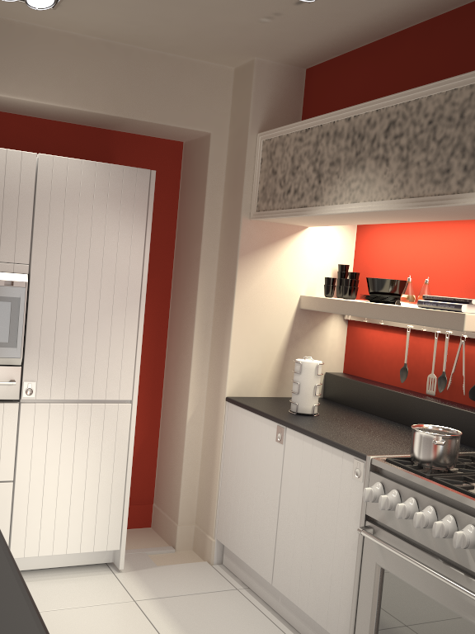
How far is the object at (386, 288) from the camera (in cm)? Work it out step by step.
Edge pixels: (367, 284), (405, 288)
True size ~ 21.5 cm
Apparent size = sqrt((405 - 367)**2 + (288 - 284)**2) = 38 px
Focal length ~ 730 px
Depth = focal length * true size / apparent size = 730 * 21.5 / 38 = 413.0 cm
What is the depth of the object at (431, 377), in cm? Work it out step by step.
Edge pixels: (435, 331), (428, 394)
True size ~ 34.8 cm
Apparent size = sqrt((435 - 428)**2 + (394 - 331)**2) = 63 px
Depth = focal length * true size / apparent size = 730 * 34.8 / 63 = 403.2 cm
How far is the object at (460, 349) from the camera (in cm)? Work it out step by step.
Edge pixels: (465, 335), (464, 395)
True size ~ 30.5 cm
Apparent size = sqrt((465 - 464)**2 + (395 - 335)**2) = 60 px
Depth = focal length * true size / apparent size = 730 * 30.5 / 60 = 371.1 cm
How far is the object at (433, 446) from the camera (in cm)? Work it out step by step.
Edge pixels: (412, 446), (459, 446)
True size ~ 19.8 cm
Apparent size = 459 - 412 = 47 px
Depth = focal length * true size / apparent size = 730 * 19.8 / 47 = 307.5 cm
